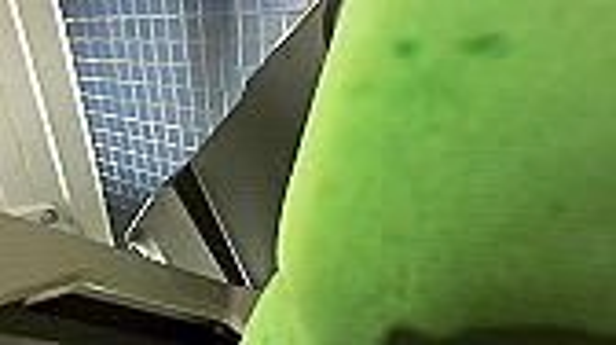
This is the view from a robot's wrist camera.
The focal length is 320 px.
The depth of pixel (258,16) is 63 cm.
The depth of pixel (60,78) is 96 cm.
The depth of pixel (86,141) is 105 cm.
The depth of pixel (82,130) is 104 cm.
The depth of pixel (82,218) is 110 cm.
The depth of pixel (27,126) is 91 cm.
